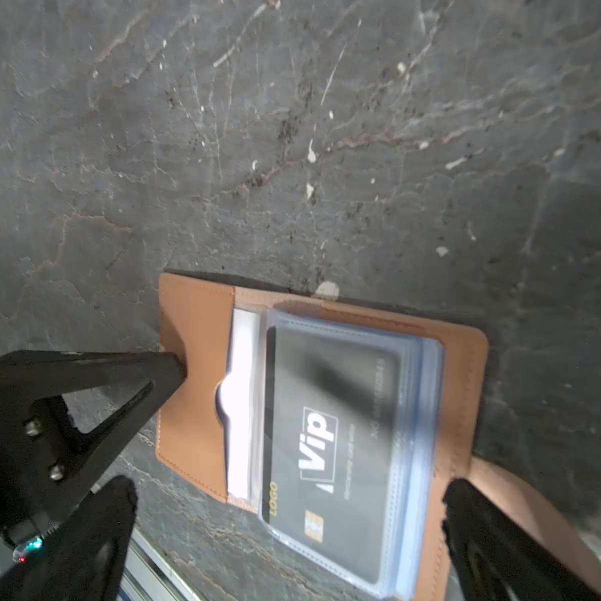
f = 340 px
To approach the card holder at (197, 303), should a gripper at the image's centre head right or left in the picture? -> left
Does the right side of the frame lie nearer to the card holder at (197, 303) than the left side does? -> no
